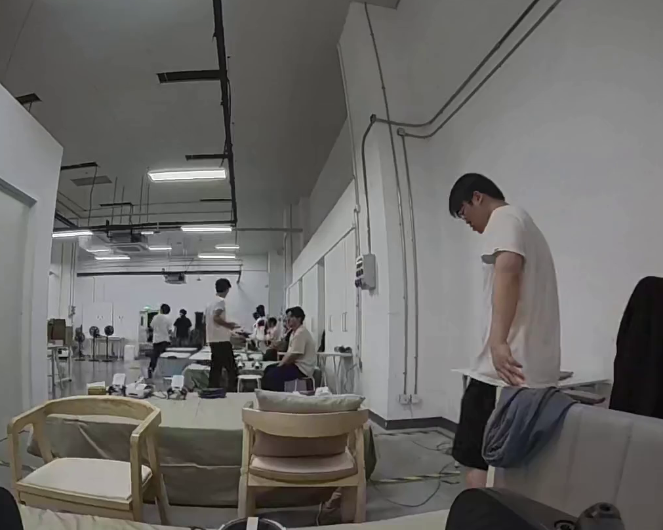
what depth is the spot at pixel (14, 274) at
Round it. The spot at pixel (14, 274) sits about 2.5 m away.
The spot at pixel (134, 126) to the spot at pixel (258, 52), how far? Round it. 3.1 m
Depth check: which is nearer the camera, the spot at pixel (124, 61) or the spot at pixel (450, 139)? The spot at pixel (450, 139).
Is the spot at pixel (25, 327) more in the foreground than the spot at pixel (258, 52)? Yes.
